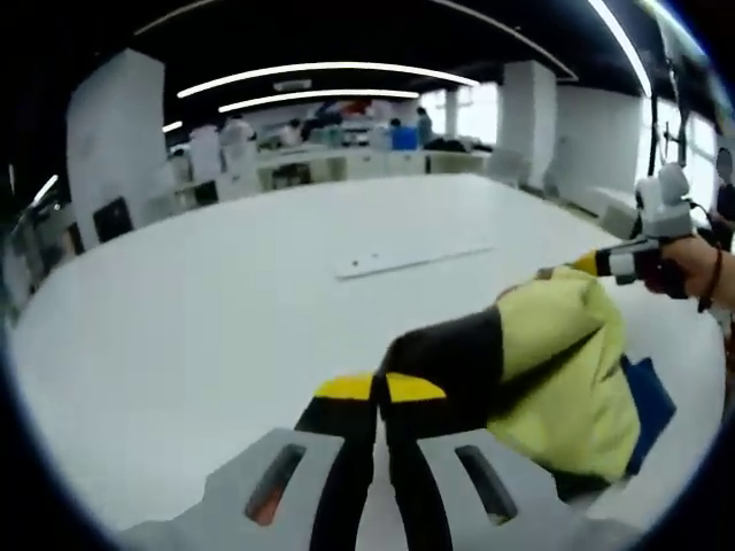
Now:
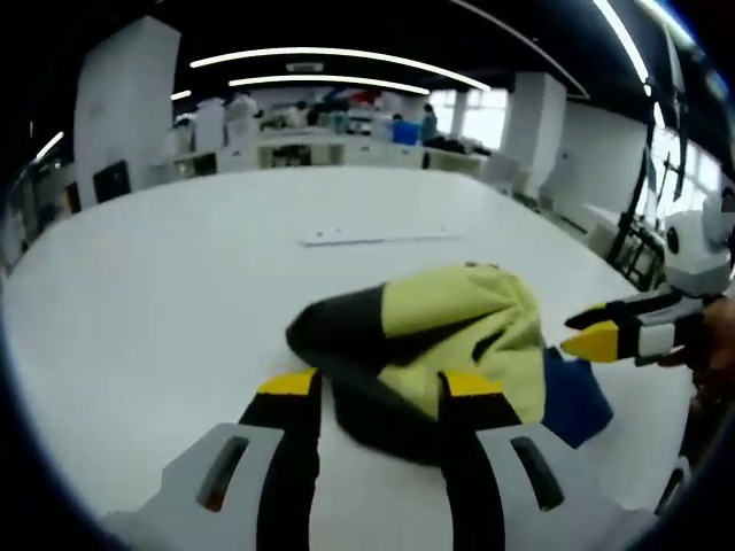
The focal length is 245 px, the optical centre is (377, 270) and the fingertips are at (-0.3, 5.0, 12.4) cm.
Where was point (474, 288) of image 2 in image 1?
[575, 306]
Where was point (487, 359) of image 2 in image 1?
[597, 392]
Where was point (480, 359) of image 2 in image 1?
[593, 393]
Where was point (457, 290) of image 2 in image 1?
[563, 311]
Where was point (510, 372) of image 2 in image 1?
[613, 401]
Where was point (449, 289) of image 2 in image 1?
[556, 311]
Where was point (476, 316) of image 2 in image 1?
[578, 341]
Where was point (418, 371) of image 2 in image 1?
[531, 421]
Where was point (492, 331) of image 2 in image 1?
[598, 356]
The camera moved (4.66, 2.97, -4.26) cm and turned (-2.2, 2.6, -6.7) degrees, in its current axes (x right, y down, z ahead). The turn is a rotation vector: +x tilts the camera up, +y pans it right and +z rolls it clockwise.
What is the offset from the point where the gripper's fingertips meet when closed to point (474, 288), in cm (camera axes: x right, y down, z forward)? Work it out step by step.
In image 1: (575, 306)
Lens distortion: too large to triangulate
Depth ≈ 17.2 cm
Right of the camera ≈ 7.3 cm
Down from the camera ≈ 1.3 cm
Offset = (right, down, depth) - fingertips = (7.3, 1.3, 17.2) - (-0.3, 5.0, 12.4) = (7.6, -3.7, 4.8) cm
If I closed now, would that point be between the fingertips? no
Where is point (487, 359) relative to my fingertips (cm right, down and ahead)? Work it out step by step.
In image 1: (597, 392)
Lens distortion: too large to triangulate
Depth ≈ 14.0 cm
Right of the camera ≈ 7.2 cm
Down from the camera ≈ 5.8 cm
Offset = (right, down, depth) - fingertips = (7.2, 5.8, 14.0) - (-0.3, 5.0, 12.4) = (7.5, 0.8, 1.6) cm
If I closed now, would that point be between the fingertips? no
